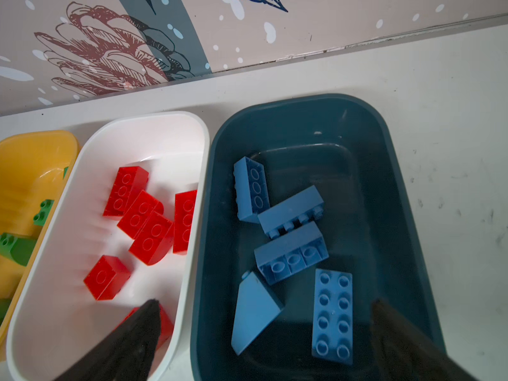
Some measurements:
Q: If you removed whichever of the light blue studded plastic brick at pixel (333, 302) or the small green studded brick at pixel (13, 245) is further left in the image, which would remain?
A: the light blue studded plastic brick
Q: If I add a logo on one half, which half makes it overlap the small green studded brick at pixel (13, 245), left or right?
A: left
